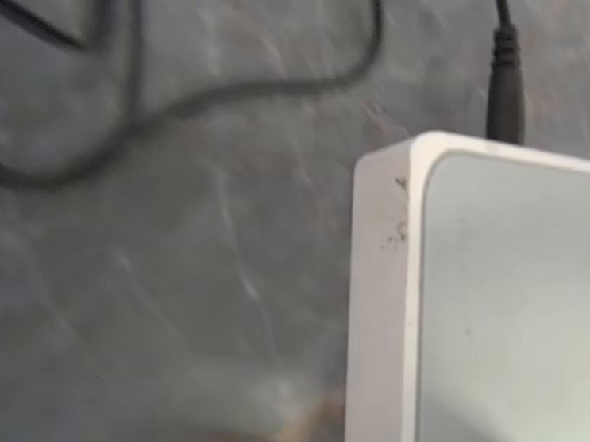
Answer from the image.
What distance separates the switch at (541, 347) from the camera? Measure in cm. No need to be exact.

9 cm.

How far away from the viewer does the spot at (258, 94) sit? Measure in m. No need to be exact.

0.10 m.

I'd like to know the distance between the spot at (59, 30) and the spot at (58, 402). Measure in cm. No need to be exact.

5 cm.

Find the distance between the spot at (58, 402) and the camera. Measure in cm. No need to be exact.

9 cm.

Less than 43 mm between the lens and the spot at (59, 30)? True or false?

False.

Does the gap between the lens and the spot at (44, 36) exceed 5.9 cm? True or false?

True.

